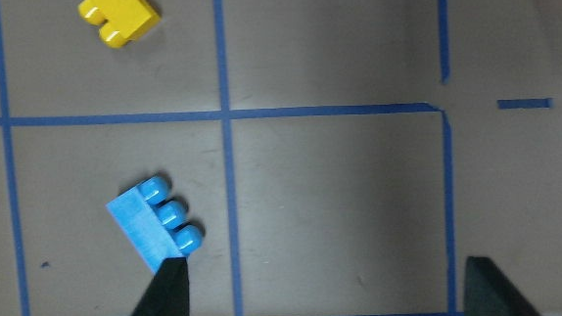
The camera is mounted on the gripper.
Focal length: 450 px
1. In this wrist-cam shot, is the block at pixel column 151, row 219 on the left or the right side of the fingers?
left
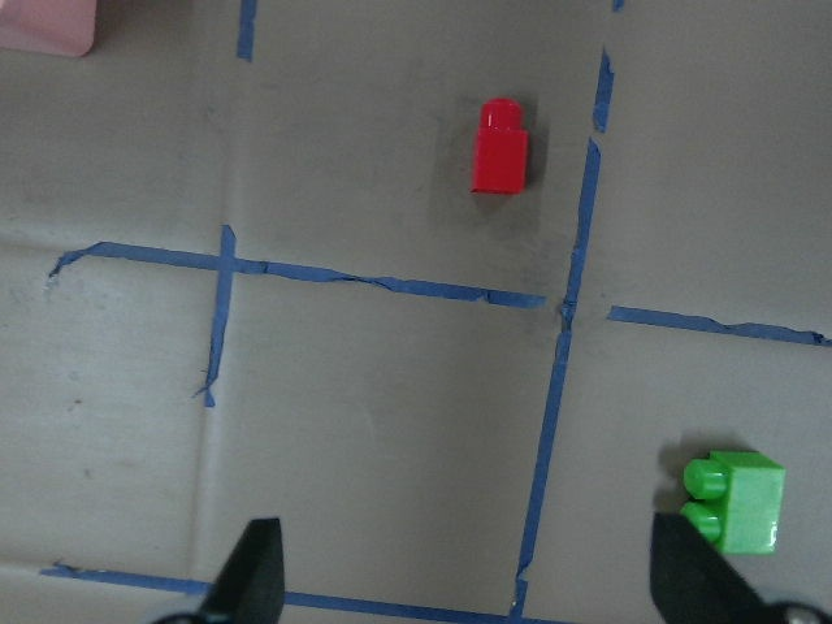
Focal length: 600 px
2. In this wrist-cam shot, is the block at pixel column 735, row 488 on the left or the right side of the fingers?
right
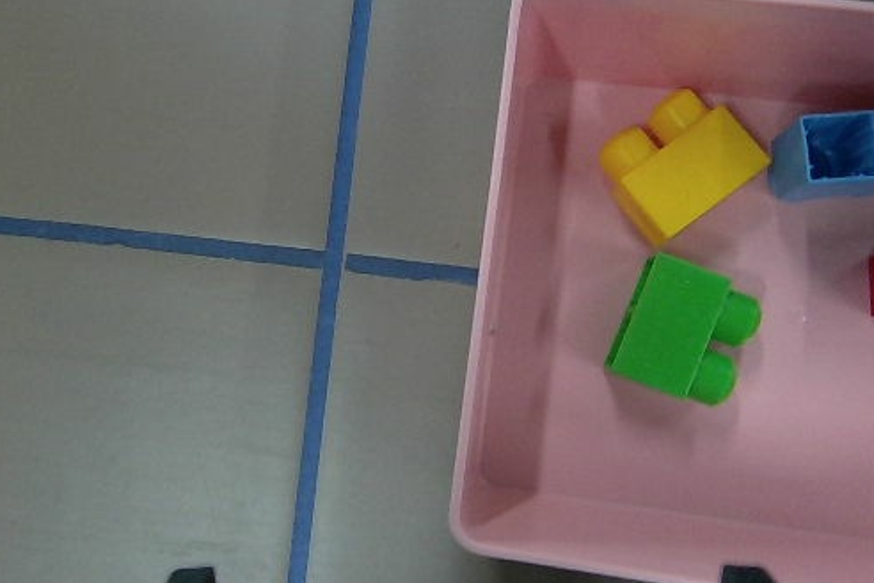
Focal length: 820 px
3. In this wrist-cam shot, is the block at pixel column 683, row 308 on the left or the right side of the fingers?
right
